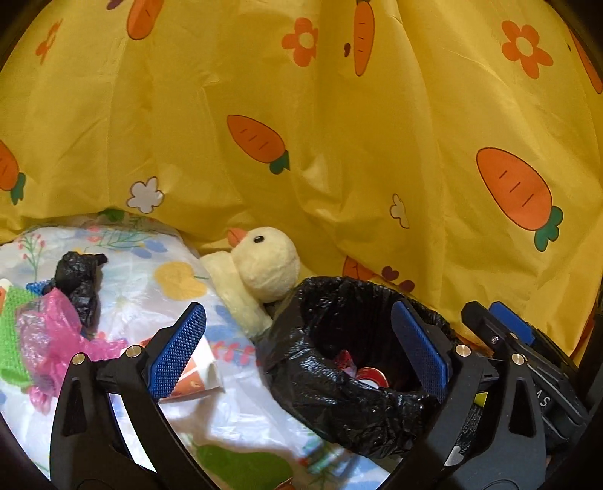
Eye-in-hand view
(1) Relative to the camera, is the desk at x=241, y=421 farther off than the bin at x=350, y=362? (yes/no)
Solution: no
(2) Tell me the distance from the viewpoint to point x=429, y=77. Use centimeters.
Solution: ~21 cm
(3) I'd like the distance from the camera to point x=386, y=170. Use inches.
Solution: ~14 in
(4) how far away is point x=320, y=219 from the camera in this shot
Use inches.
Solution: ~18 in
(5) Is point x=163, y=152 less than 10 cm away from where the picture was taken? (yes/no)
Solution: no
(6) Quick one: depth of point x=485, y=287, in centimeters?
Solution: ~27 cm
